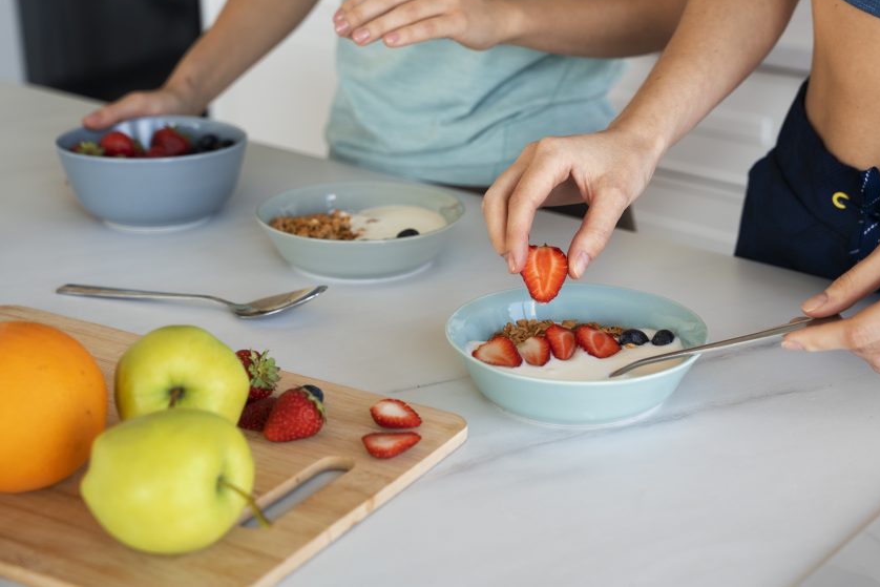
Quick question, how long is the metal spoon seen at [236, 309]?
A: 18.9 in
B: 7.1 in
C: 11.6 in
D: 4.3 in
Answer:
B
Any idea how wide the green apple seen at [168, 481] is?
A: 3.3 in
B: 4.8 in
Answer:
A
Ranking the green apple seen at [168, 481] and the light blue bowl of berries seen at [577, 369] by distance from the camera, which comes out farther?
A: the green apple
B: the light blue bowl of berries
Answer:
B
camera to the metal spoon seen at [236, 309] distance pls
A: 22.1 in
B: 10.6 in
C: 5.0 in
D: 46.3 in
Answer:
D
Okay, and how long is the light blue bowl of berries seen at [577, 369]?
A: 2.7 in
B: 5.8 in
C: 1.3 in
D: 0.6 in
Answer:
B
